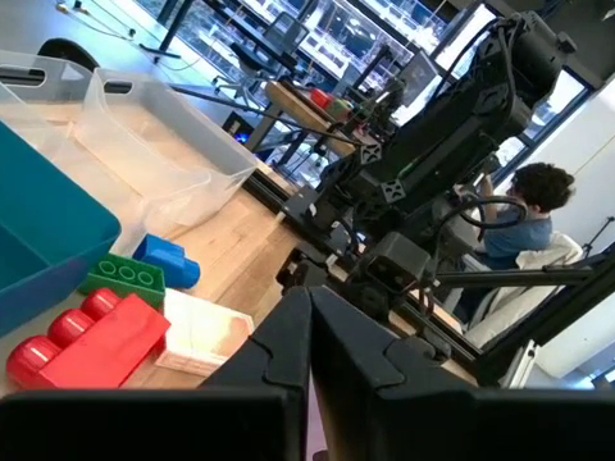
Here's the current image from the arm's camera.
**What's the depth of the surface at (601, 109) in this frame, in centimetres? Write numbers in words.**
three hundred eighty-eight centimetres

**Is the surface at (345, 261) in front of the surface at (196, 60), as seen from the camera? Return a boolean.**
true

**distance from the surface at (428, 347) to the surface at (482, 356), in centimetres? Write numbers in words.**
thirty-five centimetres

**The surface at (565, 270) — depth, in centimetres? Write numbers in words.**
sixty-three centimetres

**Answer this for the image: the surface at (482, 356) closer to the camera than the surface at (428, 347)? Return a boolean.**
false

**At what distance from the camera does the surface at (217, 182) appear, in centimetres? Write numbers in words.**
forty-five centimetres

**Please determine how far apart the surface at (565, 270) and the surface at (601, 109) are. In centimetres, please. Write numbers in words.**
four hundred ten centimetres

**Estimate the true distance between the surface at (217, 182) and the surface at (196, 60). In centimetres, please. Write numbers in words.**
four hundred sixty-seven centimetres

